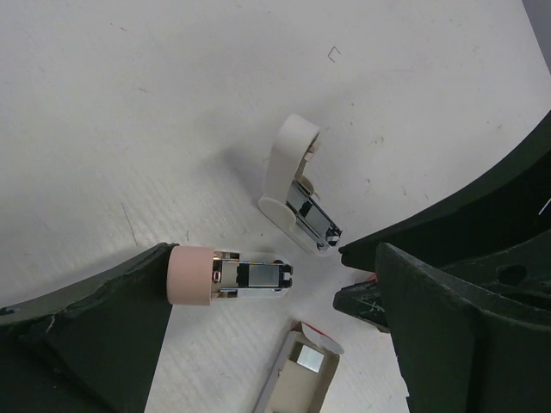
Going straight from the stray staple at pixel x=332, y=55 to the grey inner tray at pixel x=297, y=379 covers 238 mm.
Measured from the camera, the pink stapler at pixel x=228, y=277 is 172 mm away.
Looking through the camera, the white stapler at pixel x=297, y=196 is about 205 mm away.
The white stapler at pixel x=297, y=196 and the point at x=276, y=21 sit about 134 mm from each other.
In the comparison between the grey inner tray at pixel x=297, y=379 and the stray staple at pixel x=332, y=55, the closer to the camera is the grey inner tray.
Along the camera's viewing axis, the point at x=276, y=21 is 243 mm out.
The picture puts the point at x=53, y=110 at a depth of 165 mm.
